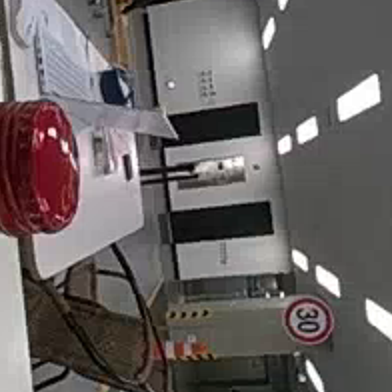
Operator: how far away is pixel (x=54, y=245) from the camera in this shot
Measure in cm. Leave out the unit.
Robot: 75
Operator: Quick sanity check: pixel (x=217, y=330) more than 1000 centimetres out from the camera? Yes or no?
Robot: No
Operator: Compute the depth of pixel (x=238, y=159) in camera coordinates. Measure in cm. Leave out the unit.
Robot: 732
Operator: How far from the camera would you say pixel (x=344, y=190) is? Measure in cm. Leave out the unit.
Robot: 510
Operator: What is the distance between the camera and pixel (x=246, y=317)? Measure in cm. Leave out the unit.
Robot: 494
